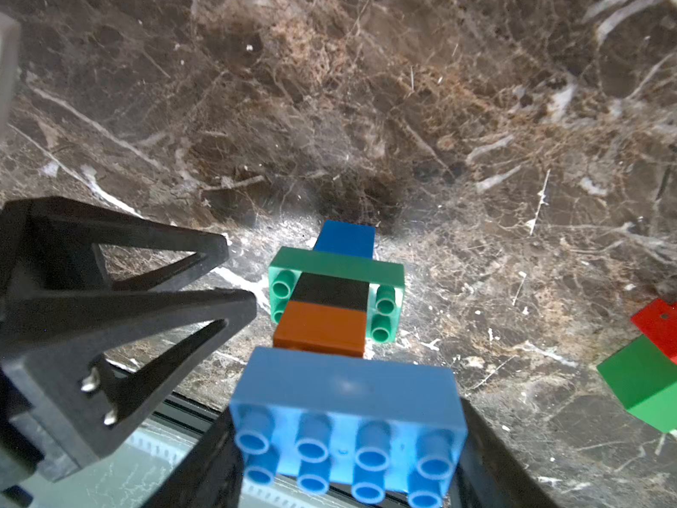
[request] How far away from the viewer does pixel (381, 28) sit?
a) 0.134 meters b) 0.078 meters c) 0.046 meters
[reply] a
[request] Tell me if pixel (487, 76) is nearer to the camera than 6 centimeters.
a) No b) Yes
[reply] a
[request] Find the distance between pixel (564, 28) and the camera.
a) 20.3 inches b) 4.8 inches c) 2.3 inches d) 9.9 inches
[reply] b
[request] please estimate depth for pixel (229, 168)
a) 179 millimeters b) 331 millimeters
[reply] a
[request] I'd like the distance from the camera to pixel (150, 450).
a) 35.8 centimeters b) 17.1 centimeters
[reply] a
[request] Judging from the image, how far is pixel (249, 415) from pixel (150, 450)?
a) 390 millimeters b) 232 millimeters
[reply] a
